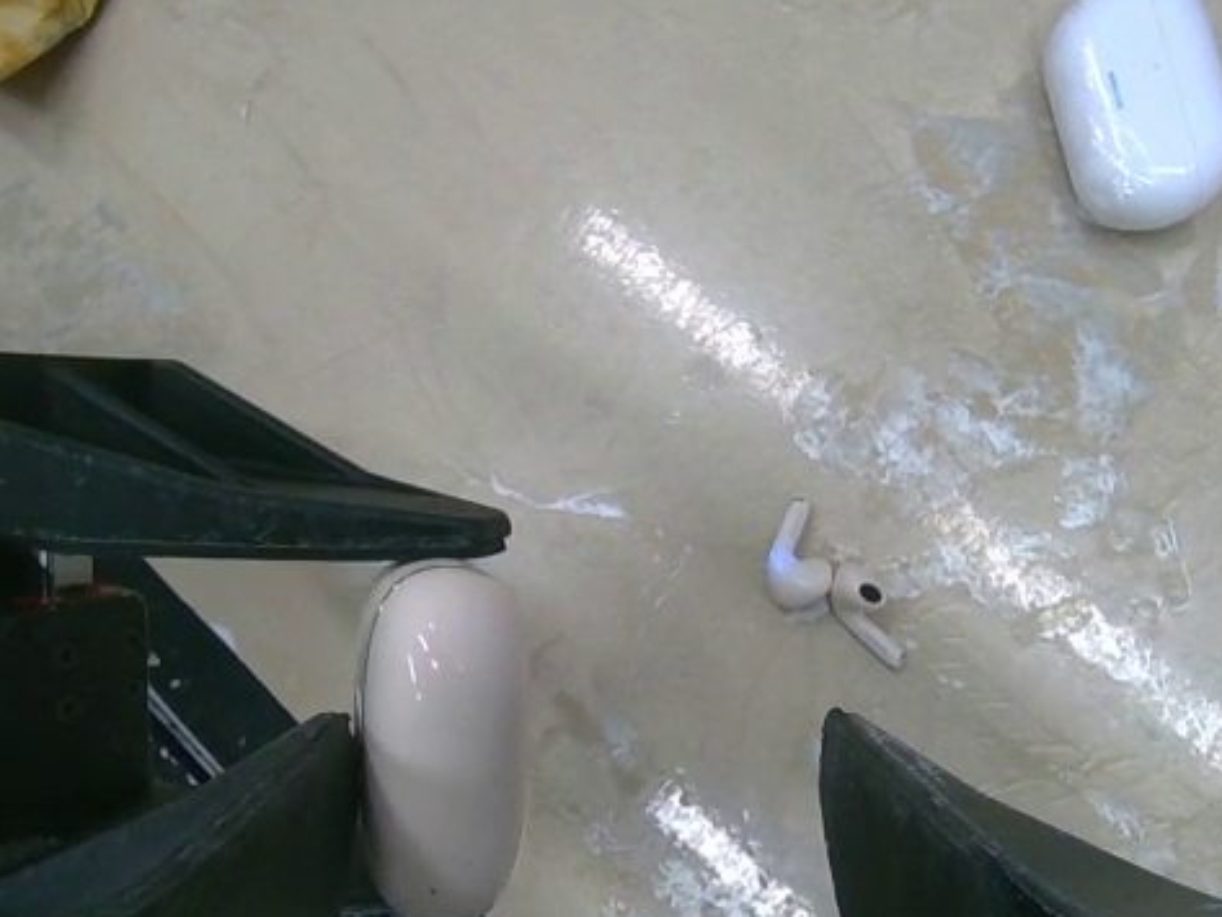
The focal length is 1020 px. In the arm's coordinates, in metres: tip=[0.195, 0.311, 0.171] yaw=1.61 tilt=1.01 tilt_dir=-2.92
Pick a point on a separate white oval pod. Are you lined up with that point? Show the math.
Separate white oval pod: at (448, 662)
Going straight down, the gripper lands at: (740, 730)
Offset right in the picture ≈ -0.013 m
Offset up in the picture ≈ 0.010 m
Picture right, in the arm's axes = (cos(yaw), sin(yaw)) = (cos(1.61), sin(1.61)) = (-0.039, 0.999)
Picture up, in the arm's axes = (-sin(yaw), cos(yaw)) = (-0.999, -0.039)
Move = offset right · picture right + offset up · picture up = -0.013 · (-0.039, 0.999) + 0.010 · (-0.999, -0.039) = (-0.009, -0.013) m
Target = tip + move = (0.195, 0.311) + (-0.009, -0.013) = (0.186, 0.298) m
Distance to move = √((-0.009)² + (-0.013)²) = 0.016 m
Lined up (within 0.02 m)? 0.016 < 0.02, so yes
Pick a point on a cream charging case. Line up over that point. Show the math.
Cream charging case: at (1135, 68)
Going straight down, the gripper lands at: (740, 730)
Offset right in the picture ≈ 0.110 m
Offset up in the picture ≈ 0.169 m
Picture right, in the arm's axes = (cos(yaw), sin(yaw)) = (cos(1.61), sin(1.61)) = (-0.039, 0.999)
Picture up, in the arm's axes = (-sin(yaw), cos(yaw)) = (-0.999, -0.039)
Move = offset right · picture right + offset up · picture up = 0.110 · (-0.039, 0.999) + 0.169 · (-0.999, -0.039) = (-0.173, 0.103) m
Target = tip + move = (0.195, 0.311) + (-0.173, 0.103) = (0.022, 0.414) m
Distance to move = √((-0.173)² + 0.103²) = 0.201 m
Lined up before the move (within 0.02 m)? 0.201 ≥ 0.02, so no
